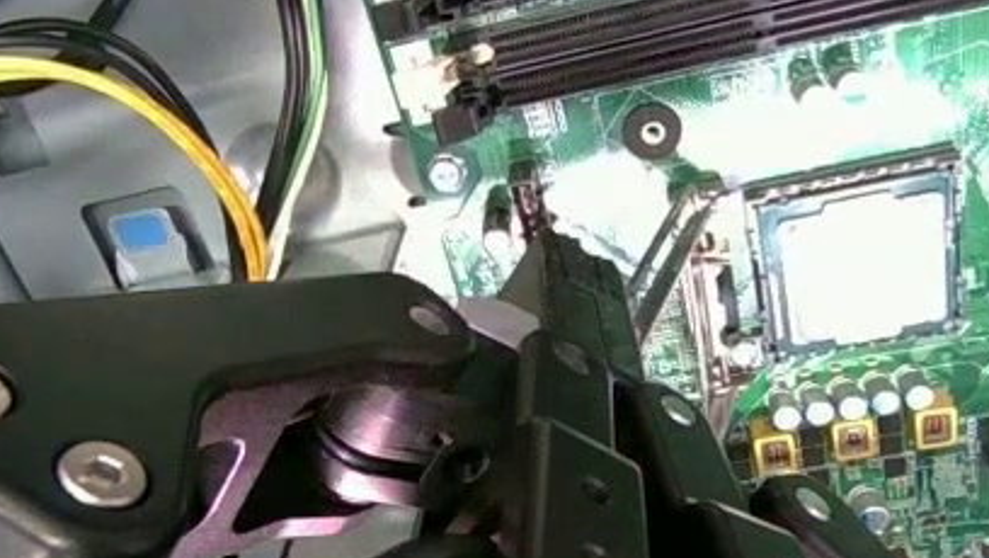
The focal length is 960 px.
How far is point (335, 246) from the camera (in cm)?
22.1
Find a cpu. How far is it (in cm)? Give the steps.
Pixel: (864, 260)
Edges: (760, 280), (955, 244)
Size in pixels = √((955 - 760)² + (280 - 244)²) = 198 px
Real size ≈ 4.0 cm
Distance = focal length × real size / size in pixels = 960 × 4.0 / 198 = 19.4 cm
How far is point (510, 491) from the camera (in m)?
0.095
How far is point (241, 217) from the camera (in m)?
0.182
